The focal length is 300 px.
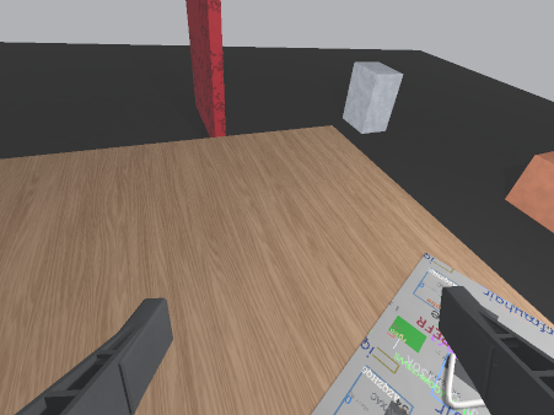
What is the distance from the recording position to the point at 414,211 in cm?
57.4

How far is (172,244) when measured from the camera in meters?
0.48

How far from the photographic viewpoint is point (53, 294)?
41.2 centimetres

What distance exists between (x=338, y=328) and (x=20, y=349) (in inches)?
14.03

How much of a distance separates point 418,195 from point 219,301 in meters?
1.67

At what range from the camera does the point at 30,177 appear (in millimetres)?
582

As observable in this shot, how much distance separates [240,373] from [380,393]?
0.510ft

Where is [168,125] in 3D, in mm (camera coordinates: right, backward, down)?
(-763, -2213, -601)

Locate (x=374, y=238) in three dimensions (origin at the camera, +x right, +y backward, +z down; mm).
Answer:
(173, -513, 53)

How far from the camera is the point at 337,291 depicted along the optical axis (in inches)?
16.98

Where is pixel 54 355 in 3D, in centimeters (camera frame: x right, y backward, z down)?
(-23.5, -35.9, 15.7)

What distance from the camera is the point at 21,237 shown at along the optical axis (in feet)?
1.57

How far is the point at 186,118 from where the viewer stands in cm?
232.3

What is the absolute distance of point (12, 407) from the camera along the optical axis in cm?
32.4

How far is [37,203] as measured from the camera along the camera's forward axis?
0.53 metres
